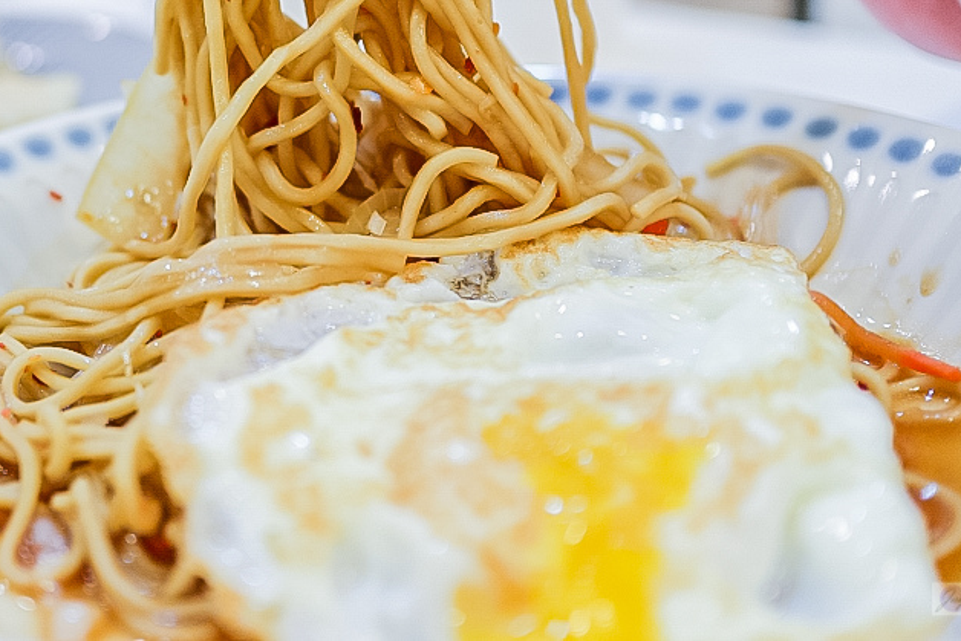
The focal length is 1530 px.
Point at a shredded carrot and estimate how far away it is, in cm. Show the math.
Position in the image: (885, 344)
Edge pixels: (813, 302), (957, 383)
Span in the image = √((957 - 813)² + (383 - 302)²) = 165 px
Physical span ≈ 3.1 cm
Distance = focal length · physical span / span in the image = 1530 · 3.1 / 165 = 28.7 cm
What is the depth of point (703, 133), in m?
0.34
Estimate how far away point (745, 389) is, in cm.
22.8
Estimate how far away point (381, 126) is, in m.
0.32
